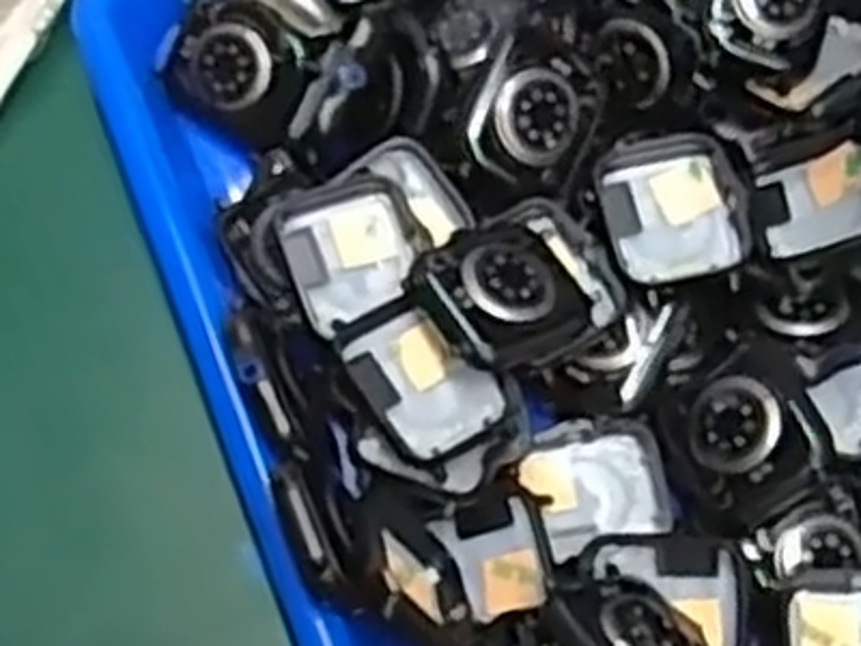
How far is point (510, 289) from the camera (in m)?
0.368
